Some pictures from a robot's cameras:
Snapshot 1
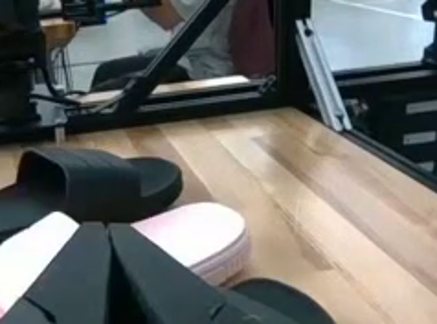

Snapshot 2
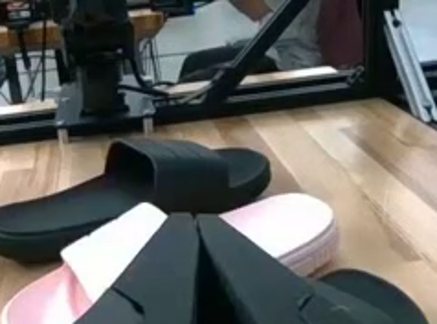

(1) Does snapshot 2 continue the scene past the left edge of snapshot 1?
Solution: yes
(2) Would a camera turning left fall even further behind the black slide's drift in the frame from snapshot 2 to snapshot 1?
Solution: no
